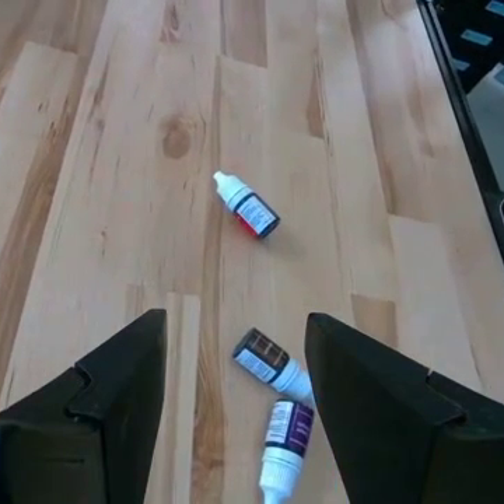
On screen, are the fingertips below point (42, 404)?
no

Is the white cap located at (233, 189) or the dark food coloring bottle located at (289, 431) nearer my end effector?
dark food coloring bottle

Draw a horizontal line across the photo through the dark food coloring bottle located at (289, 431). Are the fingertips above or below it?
above

